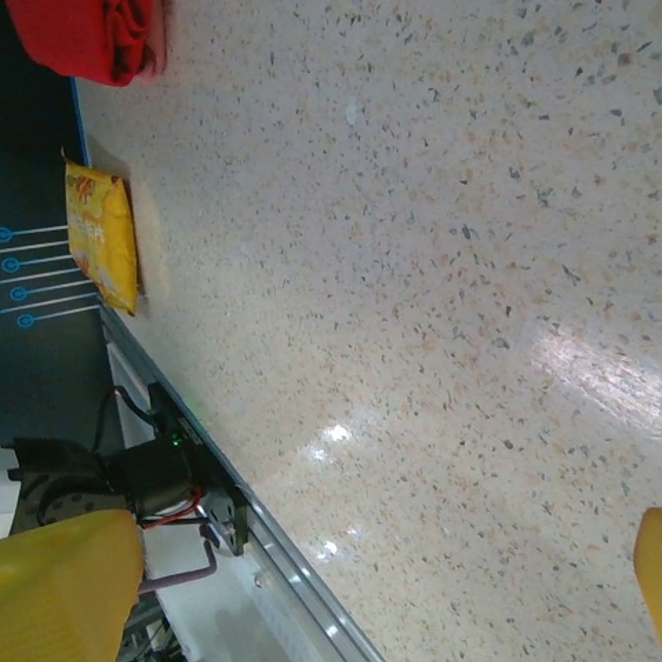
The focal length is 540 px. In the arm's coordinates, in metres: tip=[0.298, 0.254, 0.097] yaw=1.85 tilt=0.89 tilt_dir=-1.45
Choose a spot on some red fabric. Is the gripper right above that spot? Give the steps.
Red fabric: at (93, 40)
Spot straight below the gripper: (636, 393)
Error right in the image ≈ -0.309 m
Error up in the image ≈ 0.125 m
Image right, in the arm's axes = (cos(yaw), sin(yaw)) = (cos(1.85), sin(1.85)) = (-0.276, 0.961)
Image up, in the arm's axes = (-sin(yaw), cos(yaw)) = (-0.961, -0.276)
Move = error right × image right + error up × image up = -0.309 × (-0.276, 0.961) + 0.125 × (-0.961, -0.276) = (-0.035, -0.331) m
Goal = tip + move = (0.298, 0.254) + (-0.035, -0.331) = (0.263, -0.077) m
Distance to move = √((-0.035)² + (-0.331)²) = 0.333 m
Lined up (within 0.02 m)? 0.333 ≥ 0.02, so no
